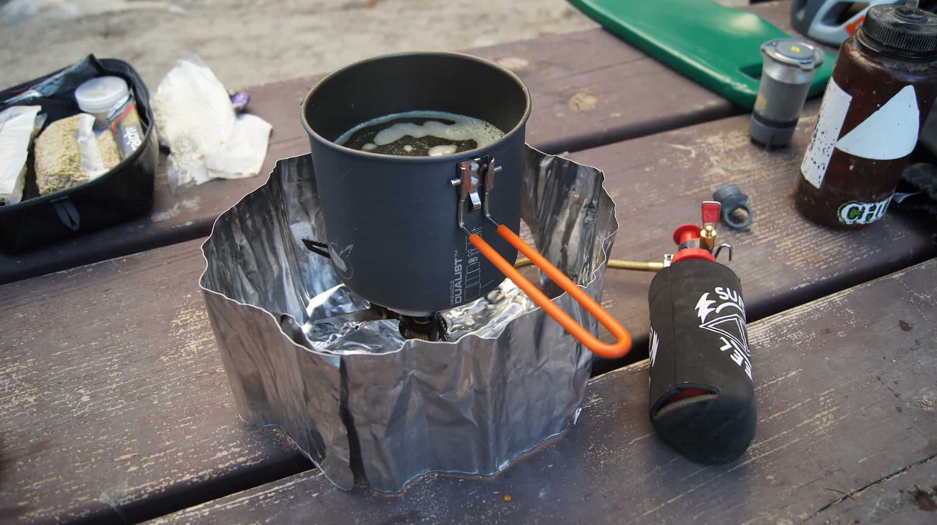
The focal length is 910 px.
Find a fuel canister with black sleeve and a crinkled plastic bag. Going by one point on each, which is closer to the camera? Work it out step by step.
Fuel canister with black sleeve: pixel (701, 352), depth ≈ 54.8 cm
Crinkled plastic bag: pixel (205, 128), depth ≈ 83.1 cm
Comparison: 54.8 < 83.1
Closer to the camera: fuel canister with black sleeve
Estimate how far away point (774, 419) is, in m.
0.590
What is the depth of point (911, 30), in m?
0.632
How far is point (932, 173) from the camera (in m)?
0.739
